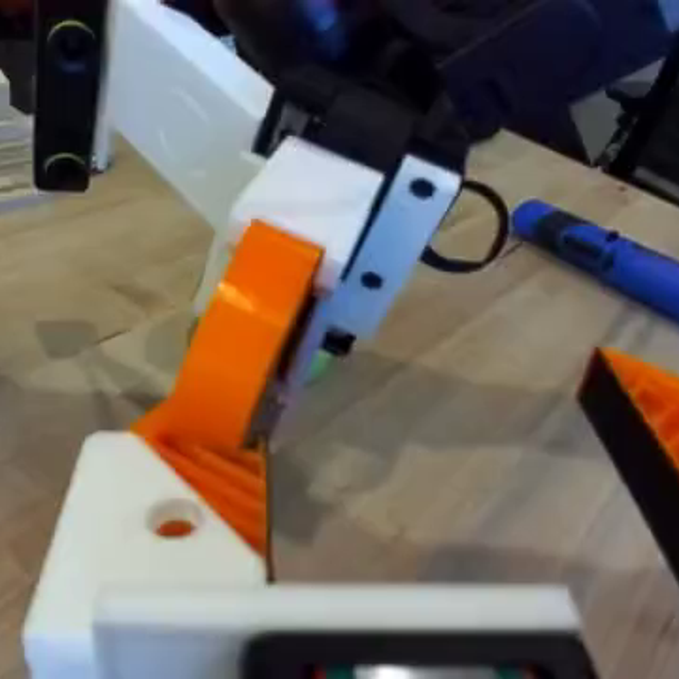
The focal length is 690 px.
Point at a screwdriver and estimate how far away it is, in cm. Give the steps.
Position in the image: (640, 272)
Endpoints: (624, 293), (646, 250)
Span in pixels = √((646 − 624)² + (293 − 250)²) = 48 px
True span ≈ 4.1 cm
Depth = focal length × true span ÷ span in pixels = 690 × 4.1 ÷ 48 = 58.9 cm
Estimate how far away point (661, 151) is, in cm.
158.7
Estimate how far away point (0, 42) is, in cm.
321.8
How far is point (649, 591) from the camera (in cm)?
36.2
